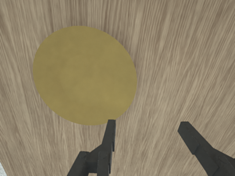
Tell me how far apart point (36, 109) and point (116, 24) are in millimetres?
216

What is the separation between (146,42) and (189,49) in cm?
6.9

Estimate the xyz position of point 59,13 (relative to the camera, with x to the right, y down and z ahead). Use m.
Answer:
(-0.080, -0.104, 0.136)

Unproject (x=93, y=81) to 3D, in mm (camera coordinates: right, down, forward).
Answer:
(-41, -11, 167)

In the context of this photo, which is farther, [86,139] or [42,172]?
[42,172]

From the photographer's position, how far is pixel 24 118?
0.202 meters

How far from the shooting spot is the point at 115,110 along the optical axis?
178 mm

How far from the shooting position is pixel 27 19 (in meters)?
0.139

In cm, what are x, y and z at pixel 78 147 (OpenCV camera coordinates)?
(-9.1, 14.0, 23.1)

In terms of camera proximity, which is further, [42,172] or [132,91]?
[42,172]

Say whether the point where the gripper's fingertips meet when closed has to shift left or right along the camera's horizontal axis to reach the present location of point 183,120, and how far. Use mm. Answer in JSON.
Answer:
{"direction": "right", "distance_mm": 102}

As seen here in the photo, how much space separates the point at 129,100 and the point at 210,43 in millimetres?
152

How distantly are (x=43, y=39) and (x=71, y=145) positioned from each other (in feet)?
0.730

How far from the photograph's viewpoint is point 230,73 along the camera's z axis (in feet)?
0.540

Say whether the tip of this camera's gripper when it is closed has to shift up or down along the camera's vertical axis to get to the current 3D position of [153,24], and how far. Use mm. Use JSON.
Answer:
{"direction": "up", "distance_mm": 132}

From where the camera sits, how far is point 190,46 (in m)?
0.150

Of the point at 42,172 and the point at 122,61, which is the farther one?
the point at 42,172

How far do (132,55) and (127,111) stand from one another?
0.106 metres

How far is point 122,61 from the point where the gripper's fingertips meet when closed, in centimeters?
9.4

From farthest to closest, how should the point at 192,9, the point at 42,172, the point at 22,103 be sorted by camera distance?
the point at 42,172, the point at 22,103, the point at 192,9

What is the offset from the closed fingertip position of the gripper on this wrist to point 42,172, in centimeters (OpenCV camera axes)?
(-23.7, 19.0, 15.9)

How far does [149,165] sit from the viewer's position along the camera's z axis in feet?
0.827

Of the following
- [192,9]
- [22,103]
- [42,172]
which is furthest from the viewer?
[42,172]

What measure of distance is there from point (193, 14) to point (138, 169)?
0.346m

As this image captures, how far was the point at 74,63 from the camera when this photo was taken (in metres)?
0.157

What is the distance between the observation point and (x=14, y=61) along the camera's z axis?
16.0 centimetres

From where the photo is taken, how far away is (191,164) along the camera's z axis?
0.818 ft
